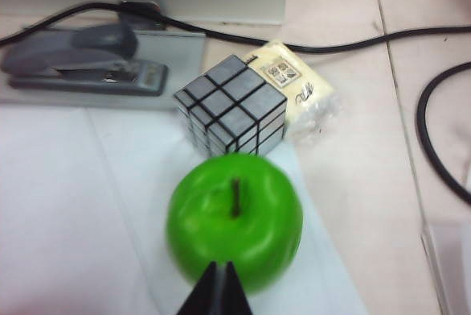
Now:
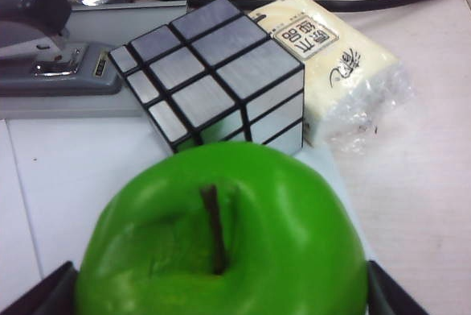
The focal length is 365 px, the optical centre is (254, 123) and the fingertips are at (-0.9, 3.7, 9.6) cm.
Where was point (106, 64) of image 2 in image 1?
[153, 75]
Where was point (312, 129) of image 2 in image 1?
[284, 129]
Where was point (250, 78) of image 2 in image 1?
[259, 107]
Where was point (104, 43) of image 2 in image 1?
[151, 61]
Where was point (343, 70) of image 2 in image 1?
[303, 96]
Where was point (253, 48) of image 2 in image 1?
[257, 89]
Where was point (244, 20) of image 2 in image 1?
[249, 71]
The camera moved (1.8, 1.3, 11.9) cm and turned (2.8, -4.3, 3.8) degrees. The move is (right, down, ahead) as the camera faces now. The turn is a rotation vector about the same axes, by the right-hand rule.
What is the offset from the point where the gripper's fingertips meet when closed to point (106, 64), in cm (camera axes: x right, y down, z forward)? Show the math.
In image 1: (153, 75)
Lens distortion: small
Without the rotation = (153, 75) rotated by (-2.8, 4.3, -3.8) degrees = (180, 99)
Shift in x = 180 − 106 = 74 px
Pixels from centre = 180 − 254 = -74 px
Depth = (focal length × move right − pixels from centre × move ahead) ÷ shift = (365 × 1.8 − (-74) × 11.9) ÷ 74 = (657 − (-880.6)) ÷ 74 = 1537.6 ÷ 74 = 20.8 cm
Right of the camera = (x − centre x) × depth ÷ focal length = (106 − 254) × 20.8 ÷ 365 = -8.4 cm
Down from the camera = (y − centre y) × depth ÷ focal length = (64 − 123) × 20.8 ÷ 365 = -3.4 cm
Offset = (right, down, depth) − fingertips = (-8.4, -3.4, 20.8) − (-0.9, 3.7, 9.6) = (-7.5, -7.1, 11.2) cm
Would closing now pinch that exact spot? no
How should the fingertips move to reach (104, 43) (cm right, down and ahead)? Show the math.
In image 1: (151, 61)
Lens distortion: small
Without the rotation = (151, 61) rotated by (-2.8, 4.3, -3.8) degrees = (177, 86)
Shift in x = 177 − 104 = 73 px
Pixels from centre = 177 − 254 = -77 px
Depth = (focal length × move right − pixels from centre × move ahead) ÷ shift = (365 × 1.8 − (-77) × 11.9) ÷ 73 = (657 − (-916.3)) ÷ 73 = 1573.3 ÷ 73 = 21.6 cm
Right of the camera = (x − centre x) × depth ÷ focal length = (104 − 254) × 21.6 ÷ 365 = -8.9 cm
Down from the camera = (y − centre y) × depth ÷ focal length = (43 − 123) × 21.6 ÷ 365 = -4.7 cm
Offset = (right, down, depth) − fingertips = (-8.9, -4.7, 21.6) − (-0.9, 3.7, 9.6) = (-8.0, -8.4, 12.0) cm
Would closing now pinch that exact spot? no
